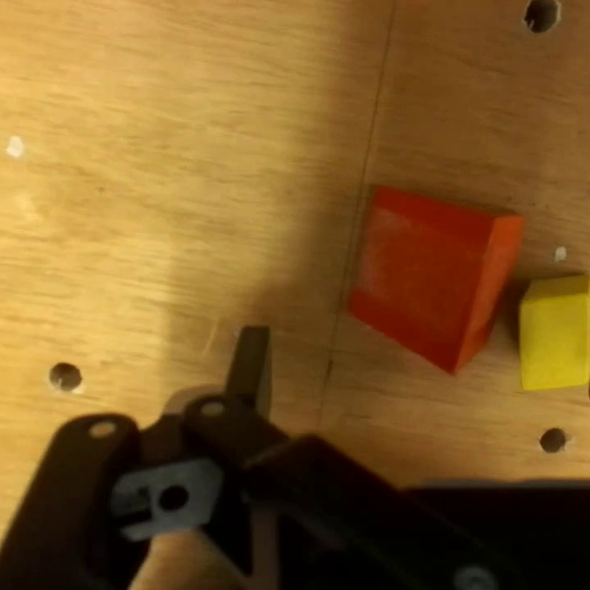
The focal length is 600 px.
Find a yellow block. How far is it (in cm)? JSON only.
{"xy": [555, 338], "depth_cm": 17.1}
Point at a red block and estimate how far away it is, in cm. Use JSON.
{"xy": [429, 274], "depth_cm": 15.6}
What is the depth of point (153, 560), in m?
0.204
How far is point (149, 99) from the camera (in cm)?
16.5
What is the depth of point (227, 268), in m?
0.179
